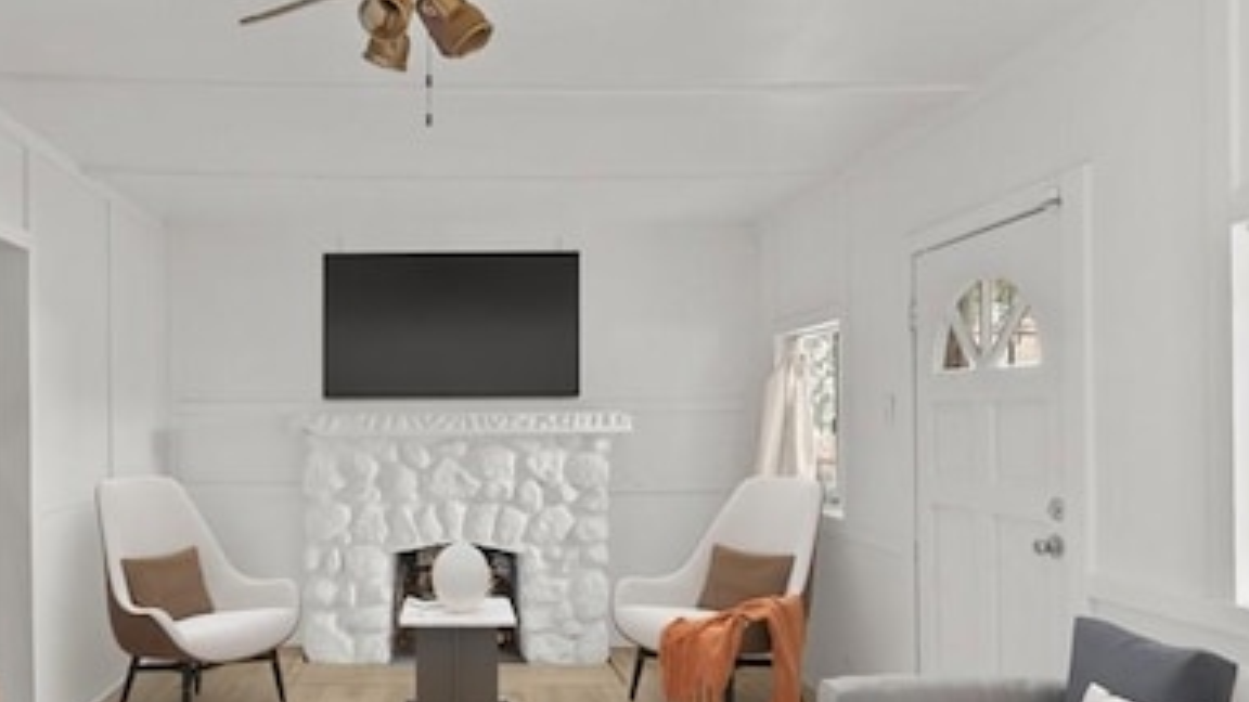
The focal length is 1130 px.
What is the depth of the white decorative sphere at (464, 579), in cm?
485.2
